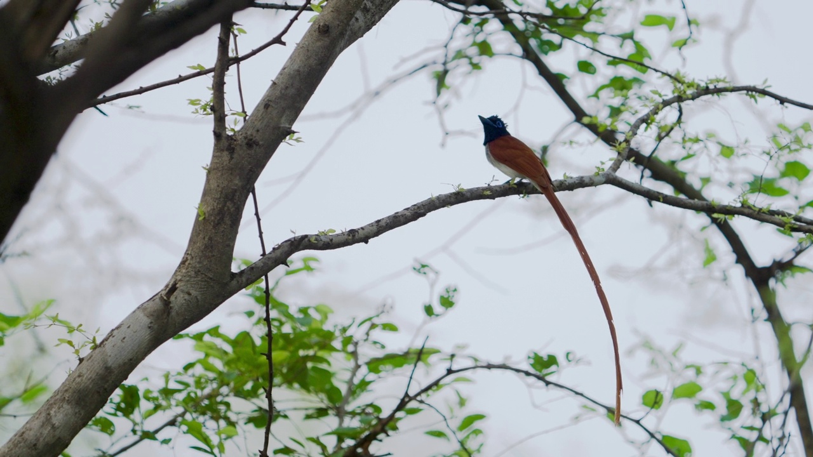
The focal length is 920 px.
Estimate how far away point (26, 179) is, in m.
0.471
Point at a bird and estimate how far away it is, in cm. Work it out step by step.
Location: (539, 176)
Endpoints: (495, 115), (620, 423)
Span in pixels = sqrt((620 - 495)**2 + (423 - 115)**2) = 332 px
True span ~ 36.0 cm
Distance = focal length * true span / span in pixels = 920 * 36.0 / 332 = 99.8 cm
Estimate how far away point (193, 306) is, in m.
0.615
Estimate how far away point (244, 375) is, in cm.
85.8
